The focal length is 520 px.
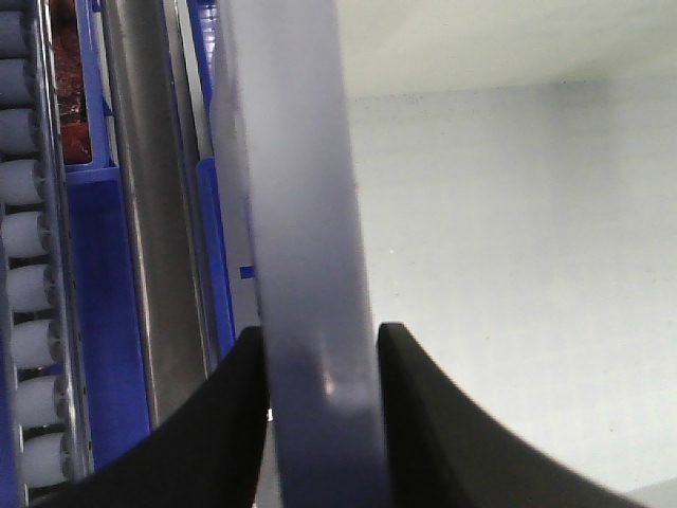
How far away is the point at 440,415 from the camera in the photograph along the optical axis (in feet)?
0.264

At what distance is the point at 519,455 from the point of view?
0.229ft

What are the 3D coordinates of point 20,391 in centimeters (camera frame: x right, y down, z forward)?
(-19.0, 10.0, 32.6)

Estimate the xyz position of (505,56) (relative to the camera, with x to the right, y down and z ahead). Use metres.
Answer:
(0.088, -0.085, 0.255)

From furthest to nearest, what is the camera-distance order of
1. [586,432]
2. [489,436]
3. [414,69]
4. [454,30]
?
[586,432] > [414,69] > [454,30] > [489,436]

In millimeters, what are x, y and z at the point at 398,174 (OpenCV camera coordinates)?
(40, -32, 288)

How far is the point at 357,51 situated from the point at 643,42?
0.513ft

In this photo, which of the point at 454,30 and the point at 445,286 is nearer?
the point at 454,30

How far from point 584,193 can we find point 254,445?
280 millimetres

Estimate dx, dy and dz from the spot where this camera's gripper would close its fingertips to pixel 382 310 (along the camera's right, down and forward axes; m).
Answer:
(0.031, 0.013, 0.160)

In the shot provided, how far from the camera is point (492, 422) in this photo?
8.0cm

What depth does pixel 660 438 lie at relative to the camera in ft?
1.011

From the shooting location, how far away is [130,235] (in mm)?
327

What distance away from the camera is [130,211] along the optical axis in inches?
12.97

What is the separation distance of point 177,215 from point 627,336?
0.284 m

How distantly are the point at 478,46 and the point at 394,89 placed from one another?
5.5 cm

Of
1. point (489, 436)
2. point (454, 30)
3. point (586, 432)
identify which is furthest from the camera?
point (586, 432)

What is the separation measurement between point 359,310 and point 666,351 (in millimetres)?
315

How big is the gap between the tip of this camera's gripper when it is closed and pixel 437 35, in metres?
0.155

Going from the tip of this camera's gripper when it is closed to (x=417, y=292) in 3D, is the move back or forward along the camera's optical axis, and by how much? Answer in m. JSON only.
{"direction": "forward", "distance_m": 0.164}

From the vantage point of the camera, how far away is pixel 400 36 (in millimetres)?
211

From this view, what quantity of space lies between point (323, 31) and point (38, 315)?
33.1 cm

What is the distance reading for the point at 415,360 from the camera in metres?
0.098

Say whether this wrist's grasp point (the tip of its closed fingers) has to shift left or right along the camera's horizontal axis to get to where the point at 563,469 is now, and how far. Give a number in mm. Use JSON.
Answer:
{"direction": "right", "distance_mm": 30}

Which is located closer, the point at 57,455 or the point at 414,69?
the point at 414,69

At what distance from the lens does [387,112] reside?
28.8cm

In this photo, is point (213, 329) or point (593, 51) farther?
point (213, 329)
